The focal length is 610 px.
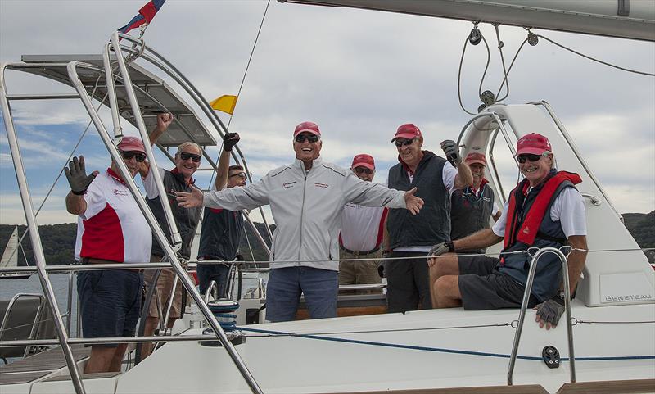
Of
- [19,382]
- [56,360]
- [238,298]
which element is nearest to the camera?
[19,382]

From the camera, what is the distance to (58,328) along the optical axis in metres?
2.67

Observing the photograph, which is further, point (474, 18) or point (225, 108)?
point (225, 108)

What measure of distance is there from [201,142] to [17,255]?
187 cm

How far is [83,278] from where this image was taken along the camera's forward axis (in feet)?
11.3

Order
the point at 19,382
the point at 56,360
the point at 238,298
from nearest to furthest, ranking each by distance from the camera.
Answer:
the point at 19,382 → the point at 56,360 → the point at 238,298

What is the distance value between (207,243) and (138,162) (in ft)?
4.52

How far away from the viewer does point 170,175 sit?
15.6 feet

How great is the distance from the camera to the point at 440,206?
13.8 ft

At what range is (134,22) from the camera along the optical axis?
3418 mm

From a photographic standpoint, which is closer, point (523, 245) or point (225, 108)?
point (523, 245)

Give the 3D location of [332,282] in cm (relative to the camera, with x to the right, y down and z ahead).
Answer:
(3, 50, 363)

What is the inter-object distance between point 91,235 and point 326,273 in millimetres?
1393

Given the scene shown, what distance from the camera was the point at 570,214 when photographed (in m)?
3.24

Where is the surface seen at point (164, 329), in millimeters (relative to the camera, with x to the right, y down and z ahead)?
(-996, 809, 3736)

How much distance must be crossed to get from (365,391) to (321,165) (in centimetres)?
150

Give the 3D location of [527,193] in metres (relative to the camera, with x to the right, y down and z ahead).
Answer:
(1.15, -0.02, 3.52)

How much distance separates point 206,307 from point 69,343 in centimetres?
62

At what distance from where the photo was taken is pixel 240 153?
19.5 ft

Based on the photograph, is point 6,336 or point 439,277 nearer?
point 439,277

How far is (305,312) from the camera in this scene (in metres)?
4.06

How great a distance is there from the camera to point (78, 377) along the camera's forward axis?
268 centimetres

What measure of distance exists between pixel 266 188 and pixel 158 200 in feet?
3.59
